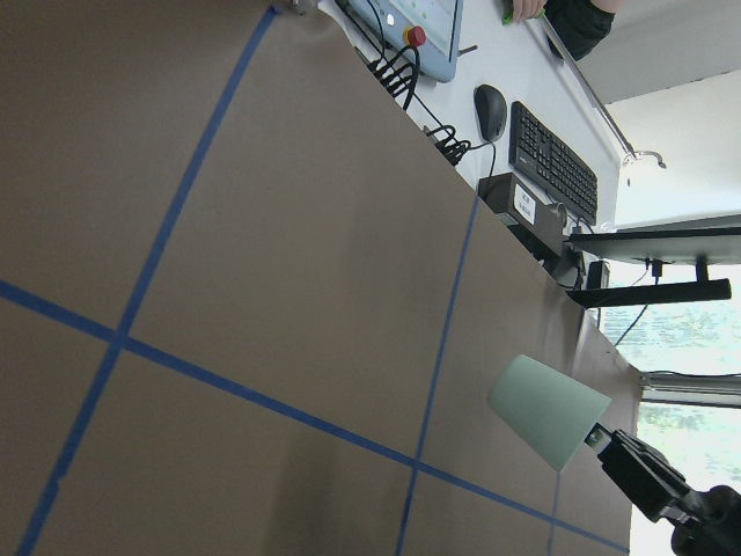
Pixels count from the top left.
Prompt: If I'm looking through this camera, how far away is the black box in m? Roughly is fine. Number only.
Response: 1.04

